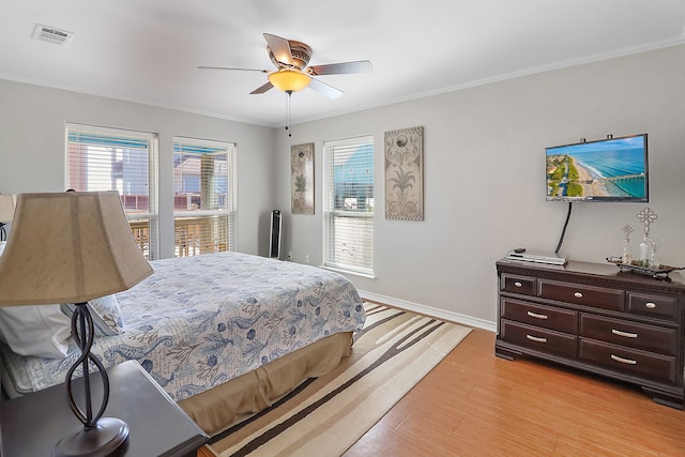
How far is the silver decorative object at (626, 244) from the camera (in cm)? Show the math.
Opposite edges: (627, 223), (626, 264)
True size ≈ 32.1 cm
Apparent size = √((627 − 626)² + (264 − 223)²) = 41 px
Focal length ≈ 330 px
Depth = focal length × true size ÷ apparent size = 330 × 32.1 ÷ 41 = 258.4 cm
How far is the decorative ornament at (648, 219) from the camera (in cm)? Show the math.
Opposite edges: (654, 211), (643, 233)
True size ≈ 19.3 cm
Apparent size = √((654 − 643)² + (233 − 211)²) = 25 px
Depth = focal length × true size ÷ apparent size = 330 × 19.3 ÷ 25 = 254.8 cm
